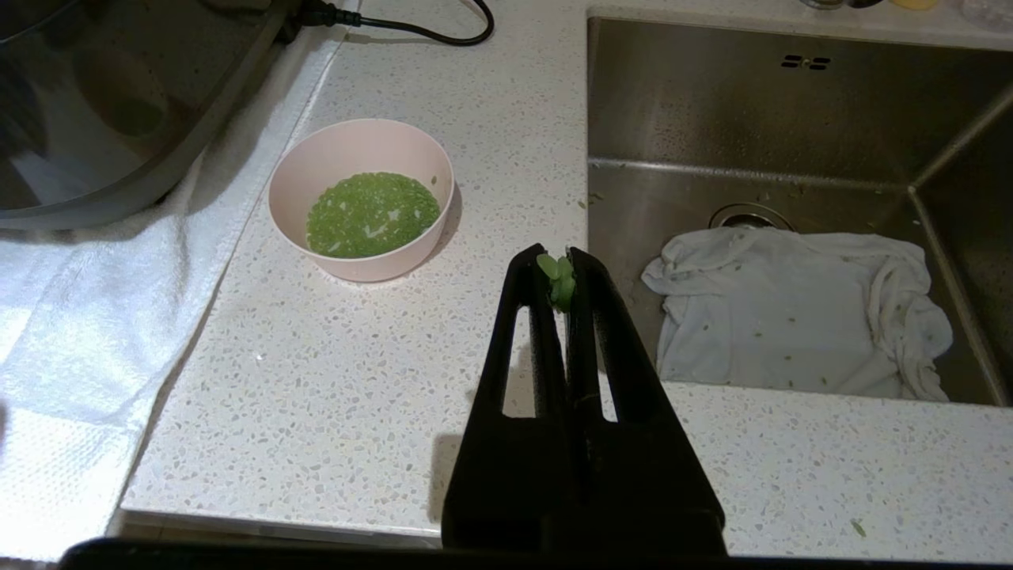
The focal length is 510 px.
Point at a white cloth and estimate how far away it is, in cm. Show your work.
Position in the image: (800, 311)
Endpoints: (664, 301), (947, 320)
Apparent size = sqrt((947 - 664)^2 + (320 - 301)^2) = 284 px
Physical size ≈ 29.9 cm
Distance from the camera = focal length * physical size / apparent size = 510 * 29.9 / 284 = 53.7 cm
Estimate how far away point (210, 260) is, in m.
0.341
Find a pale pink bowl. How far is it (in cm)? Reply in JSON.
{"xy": [364, 145], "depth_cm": 36.4}
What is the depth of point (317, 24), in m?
0.438
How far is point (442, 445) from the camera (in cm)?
29.0
